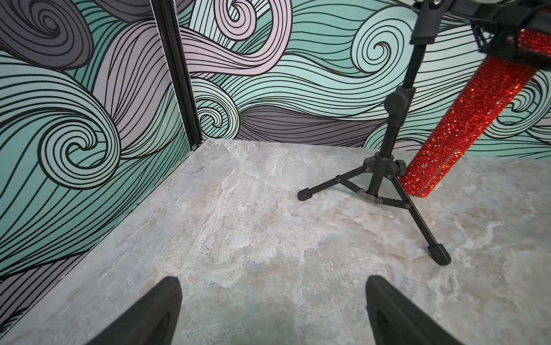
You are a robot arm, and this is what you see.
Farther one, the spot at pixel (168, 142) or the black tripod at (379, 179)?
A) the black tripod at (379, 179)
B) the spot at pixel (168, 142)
B
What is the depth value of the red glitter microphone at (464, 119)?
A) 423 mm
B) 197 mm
B
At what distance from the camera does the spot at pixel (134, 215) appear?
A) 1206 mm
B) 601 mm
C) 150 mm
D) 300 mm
D
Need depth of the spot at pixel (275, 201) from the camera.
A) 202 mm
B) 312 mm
B
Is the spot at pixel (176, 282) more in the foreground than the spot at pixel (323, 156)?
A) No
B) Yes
B
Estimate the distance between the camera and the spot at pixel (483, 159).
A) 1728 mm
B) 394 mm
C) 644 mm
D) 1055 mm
B
